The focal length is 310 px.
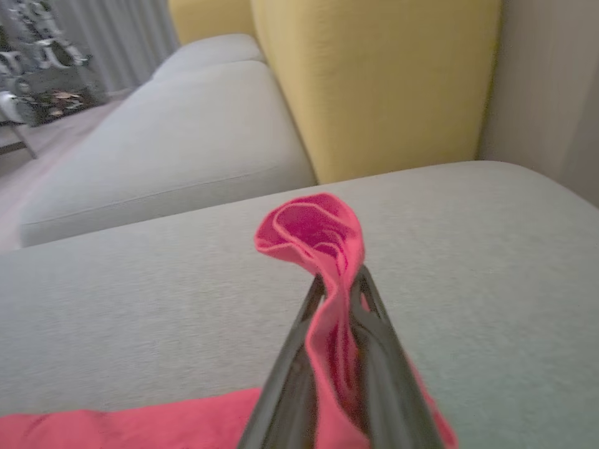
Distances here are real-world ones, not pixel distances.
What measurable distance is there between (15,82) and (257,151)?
3.08 metres

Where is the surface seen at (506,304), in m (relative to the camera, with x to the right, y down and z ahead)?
(0.161, 0.062, 0.217)

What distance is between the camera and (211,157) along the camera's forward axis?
0.61 meters

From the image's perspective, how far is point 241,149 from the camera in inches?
24.76

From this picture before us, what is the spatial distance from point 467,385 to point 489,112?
50.7 centimetres

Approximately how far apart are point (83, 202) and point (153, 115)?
0.37m

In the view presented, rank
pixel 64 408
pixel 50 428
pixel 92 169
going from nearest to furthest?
pixel 50 428, pixel 64 408, pixel 92 169

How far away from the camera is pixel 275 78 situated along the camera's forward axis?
1.21 meters

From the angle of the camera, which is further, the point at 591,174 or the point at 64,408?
the point at 591,174

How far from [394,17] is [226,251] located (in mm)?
377

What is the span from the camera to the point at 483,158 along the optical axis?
1.828 feet

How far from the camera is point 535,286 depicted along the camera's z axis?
0.23 meters

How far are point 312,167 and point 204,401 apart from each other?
523mm

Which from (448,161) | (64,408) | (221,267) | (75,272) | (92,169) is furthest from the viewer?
(92,169)

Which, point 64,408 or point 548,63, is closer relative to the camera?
point 64,408

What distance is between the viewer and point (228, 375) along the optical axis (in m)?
0.21

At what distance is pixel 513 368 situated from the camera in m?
0.18

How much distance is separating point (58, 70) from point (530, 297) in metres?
3.63

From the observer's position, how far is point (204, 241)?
354 mm

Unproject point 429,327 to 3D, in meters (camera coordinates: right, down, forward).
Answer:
(0.096, 0.076, 0.213)

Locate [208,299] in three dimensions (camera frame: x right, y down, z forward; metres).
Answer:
(-0.078, 0.065, 0.274)

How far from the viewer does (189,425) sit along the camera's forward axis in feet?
0.57

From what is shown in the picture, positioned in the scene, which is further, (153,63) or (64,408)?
(153,63)
